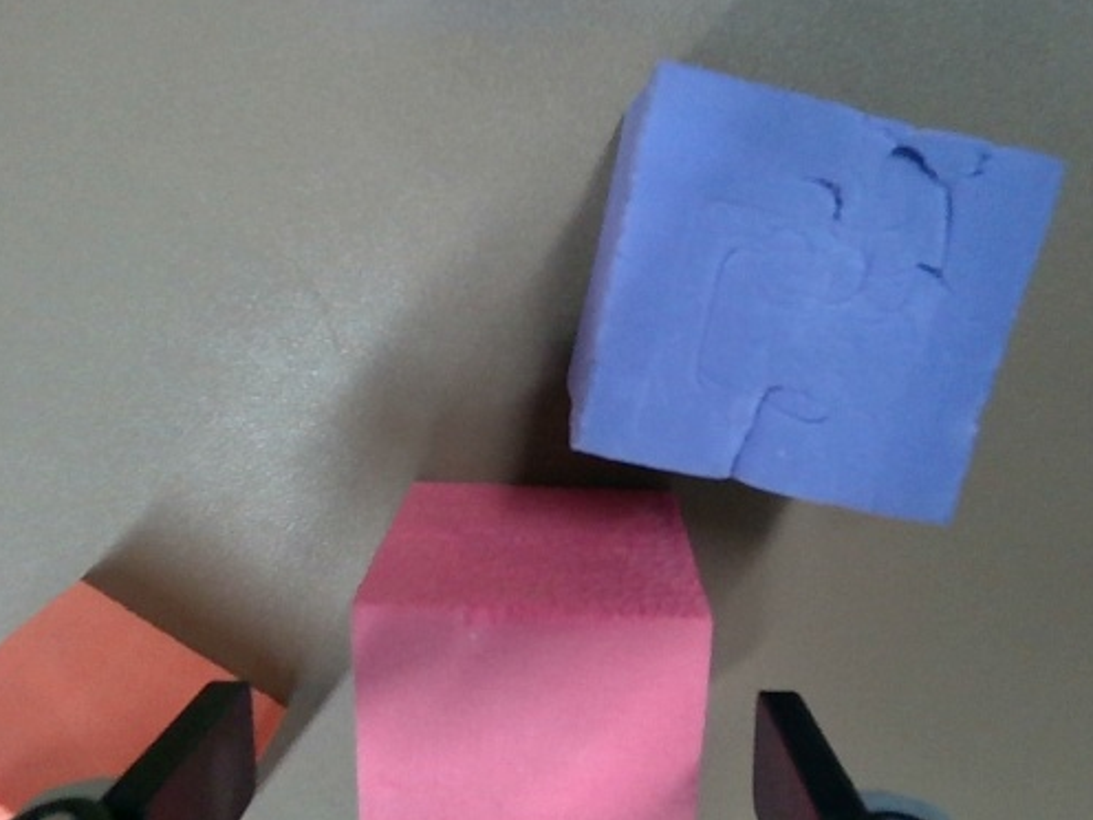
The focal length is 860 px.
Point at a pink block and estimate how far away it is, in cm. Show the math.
Location: (534, 622)
Endpoints: (357, 686), (704, 701)
Apparent span = √((704 − 357)² + (701 − 686)²) = 347 px
Actual span ≈ 5.9 cm
Depth = focal length × actual span ÷ apparent span = 860 × 5.9 ÷ 347 = 14.6 cm
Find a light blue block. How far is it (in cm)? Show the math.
Location: (812, 263)
Endpoints: (759, 486), (853, 110)
Apparent span = √((853 − 759)² + (486 − 110)²) = 388 px
Actual span ≈ 5.8 cm
Depth = focal length × actual span ÷ apparent span = 860 × 5.8 ÷ 388 = 12.9 cm
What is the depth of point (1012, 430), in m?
0.195
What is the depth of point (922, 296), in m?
0.128
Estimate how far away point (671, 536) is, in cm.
17.3
